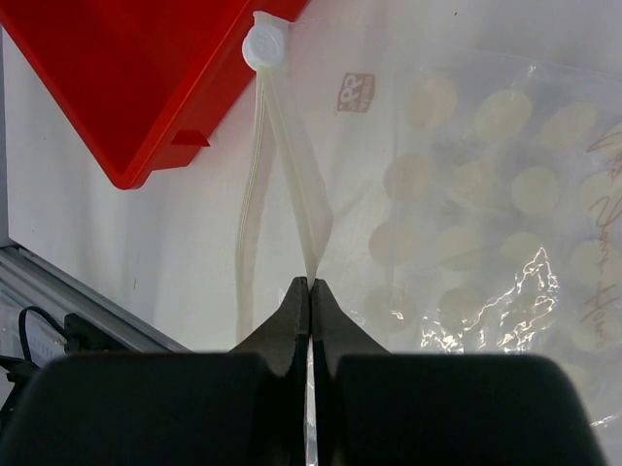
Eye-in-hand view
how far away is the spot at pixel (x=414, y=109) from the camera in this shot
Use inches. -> About 10.6 in.
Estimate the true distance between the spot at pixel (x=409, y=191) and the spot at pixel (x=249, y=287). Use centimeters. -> Looks like 17.8 cm.
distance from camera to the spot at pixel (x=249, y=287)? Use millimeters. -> Looks like 365 mm.
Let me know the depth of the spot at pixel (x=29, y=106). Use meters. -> Depth: 0.488 m.
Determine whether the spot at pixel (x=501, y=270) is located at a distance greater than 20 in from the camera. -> Nope.
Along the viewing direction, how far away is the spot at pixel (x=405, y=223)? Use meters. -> Estimated at 0.285 m.
